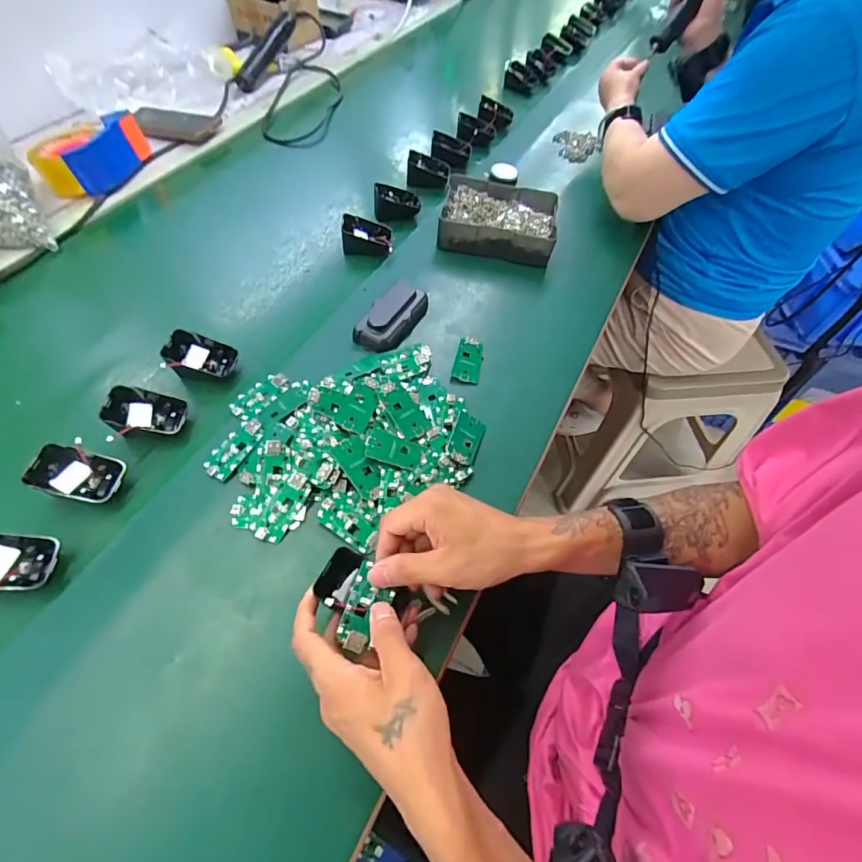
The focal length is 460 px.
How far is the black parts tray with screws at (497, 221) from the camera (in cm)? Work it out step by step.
Edges: (441, 211), (557, 231)
True size ≈ 16.7 cm
Apparent size = sqrt((557 - 441)^2 + (231 - 211)^2) = 118 px
Distance = focal length * true size / apparent size = 460 * 16.7 / 118 = 65.1 cm
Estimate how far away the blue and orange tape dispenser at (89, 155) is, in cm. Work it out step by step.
Edges: (45, 181), (143, 134)
True size ≈ 16.0 cm
Apparent size = sqrt((143 - 45)^2 + (181 - 134)^2) = 109 px
Distance = focal length * true size / apparent size = 460 * 16.0 / 109 = 67.5 cm
